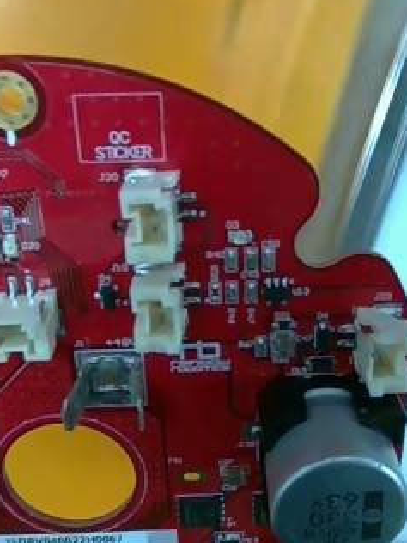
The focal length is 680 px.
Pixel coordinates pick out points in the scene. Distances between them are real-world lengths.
The direct distance between the spot at pixel column 294, row 43 and the spot at pixel column 364, row 74 works out to 28 millimetres.
The depth of the spot at pixel column 397, row 231 is 255 millimetres.
The camera depth at the spot at pixel column 95, row 0 is 223 millimetres.
